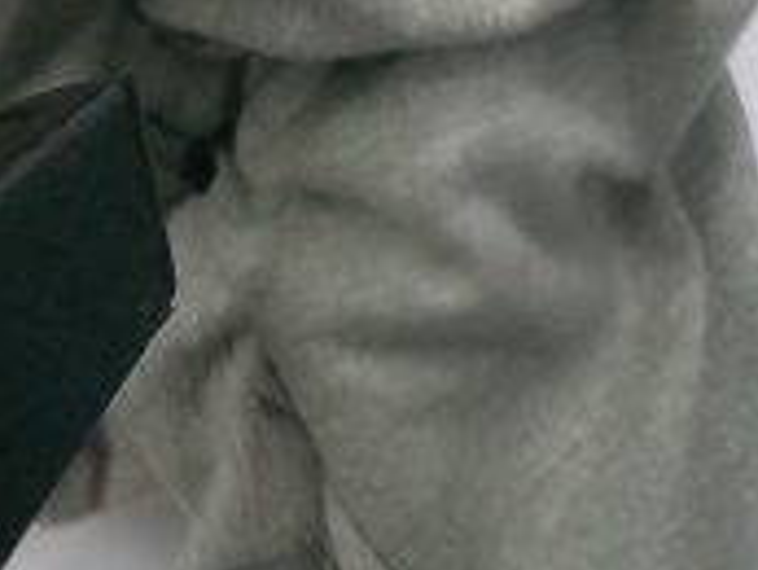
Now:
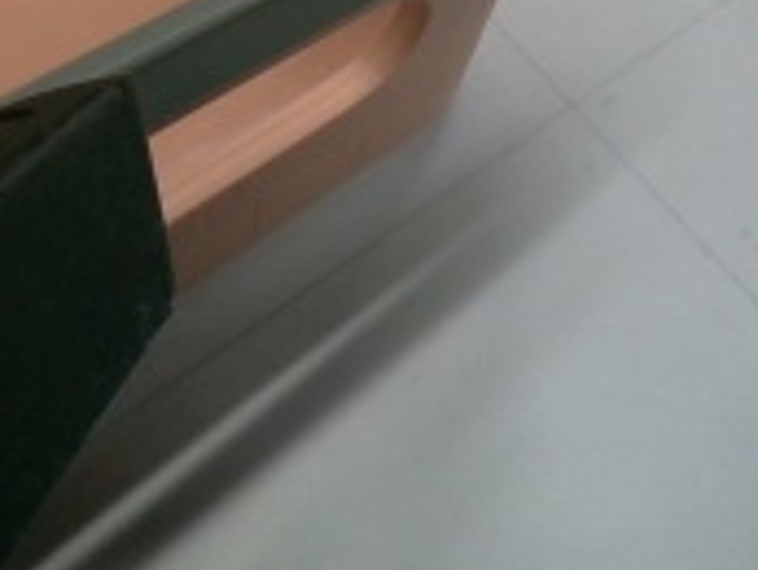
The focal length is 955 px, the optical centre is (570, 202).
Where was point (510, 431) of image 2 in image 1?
out of view
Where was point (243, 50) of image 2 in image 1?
moved
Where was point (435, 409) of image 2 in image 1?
out of view
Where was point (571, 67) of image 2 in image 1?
out of view
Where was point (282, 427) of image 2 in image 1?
out of view
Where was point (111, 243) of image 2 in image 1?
on the gripper
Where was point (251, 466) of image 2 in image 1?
out of view
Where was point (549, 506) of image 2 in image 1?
out of view
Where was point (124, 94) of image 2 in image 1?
on the gripper
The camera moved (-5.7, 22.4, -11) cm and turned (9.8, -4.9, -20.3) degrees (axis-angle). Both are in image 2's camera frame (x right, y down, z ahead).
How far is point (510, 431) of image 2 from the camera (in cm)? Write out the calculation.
In image 1: out of view, so can't triangulate
Estimated depth ~ 18.1 cm
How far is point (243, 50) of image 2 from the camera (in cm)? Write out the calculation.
In image 1: it moved, so can't triangulate
Estimated depth ~ 10.9 cm
